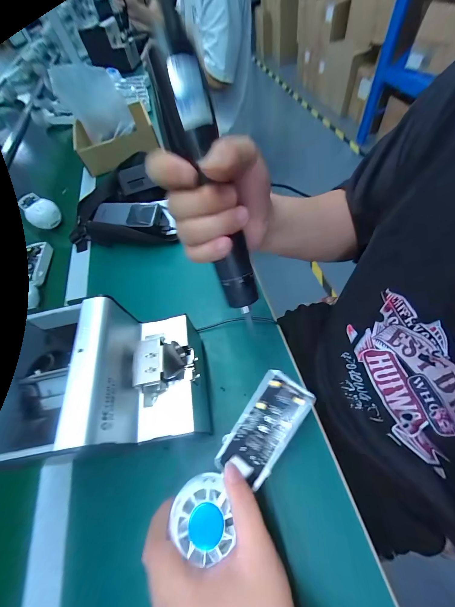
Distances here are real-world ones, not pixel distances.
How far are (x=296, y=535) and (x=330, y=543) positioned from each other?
0.042 metres

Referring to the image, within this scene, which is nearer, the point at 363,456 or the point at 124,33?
the point at 363,456

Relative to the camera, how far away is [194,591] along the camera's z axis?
15.6 cm

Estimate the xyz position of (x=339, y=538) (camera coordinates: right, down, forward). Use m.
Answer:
(0.119, 0.248, 0.241)

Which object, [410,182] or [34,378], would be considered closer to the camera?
[34,378]

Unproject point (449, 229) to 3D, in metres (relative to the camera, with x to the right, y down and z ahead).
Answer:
(0.192, -0.064, 0.197)

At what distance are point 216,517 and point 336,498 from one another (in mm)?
165

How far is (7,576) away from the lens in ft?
3.311

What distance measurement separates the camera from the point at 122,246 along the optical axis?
0.455 metres

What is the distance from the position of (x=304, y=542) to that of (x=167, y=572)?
14.1 cm

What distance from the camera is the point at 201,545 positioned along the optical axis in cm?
17.5

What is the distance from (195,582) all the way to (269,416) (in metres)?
0.123

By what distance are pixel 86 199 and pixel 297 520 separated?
27.00 inches

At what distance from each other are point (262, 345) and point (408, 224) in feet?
0.701

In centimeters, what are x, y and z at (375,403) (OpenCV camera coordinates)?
(19.0, 12.8, 29.4)

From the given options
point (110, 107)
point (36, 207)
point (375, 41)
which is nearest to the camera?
point (36, 207)

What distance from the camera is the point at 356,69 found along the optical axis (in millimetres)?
1604

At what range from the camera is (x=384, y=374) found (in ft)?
0.937

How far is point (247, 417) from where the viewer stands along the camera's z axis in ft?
0.743

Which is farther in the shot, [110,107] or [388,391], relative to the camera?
[110,107]

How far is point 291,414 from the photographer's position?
0.717ft

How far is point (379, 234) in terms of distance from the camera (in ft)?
0.856

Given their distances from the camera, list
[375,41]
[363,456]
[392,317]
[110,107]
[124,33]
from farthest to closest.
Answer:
[375,41] → [124,33] → [110,107] → [363,456] → [392,317]
